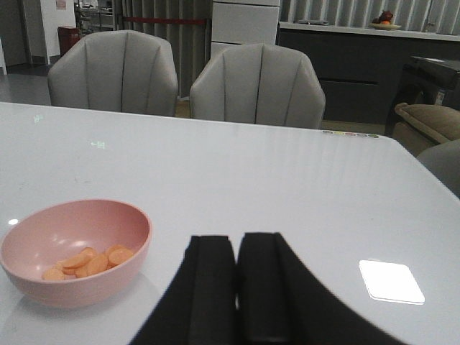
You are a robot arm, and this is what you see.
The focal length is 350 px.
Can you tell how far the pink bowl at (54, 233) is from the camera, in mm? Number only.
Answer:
374
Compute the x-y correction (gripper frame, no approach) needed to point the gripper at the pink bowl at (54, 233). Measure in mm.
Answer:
left by 186; down by 128
